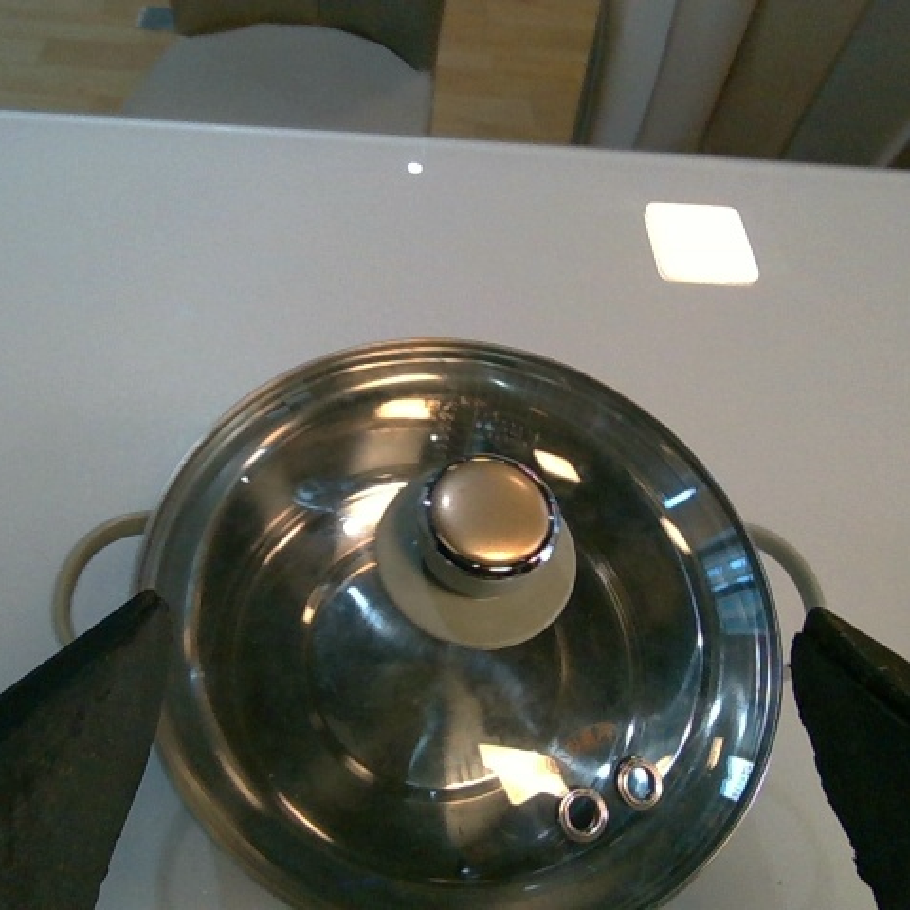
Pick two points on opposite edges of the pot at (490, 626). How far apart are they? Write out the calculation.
Physical span ≈ 25.0 cm
Edges: (189, 804), (720, 493)
Span in pixels = √((720 - 189)² + (804 - 493)²) = 615 px
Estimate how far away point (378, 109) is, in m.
1.192
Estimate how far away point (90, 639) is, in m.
0.088
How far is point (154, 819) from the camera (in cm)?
35.9
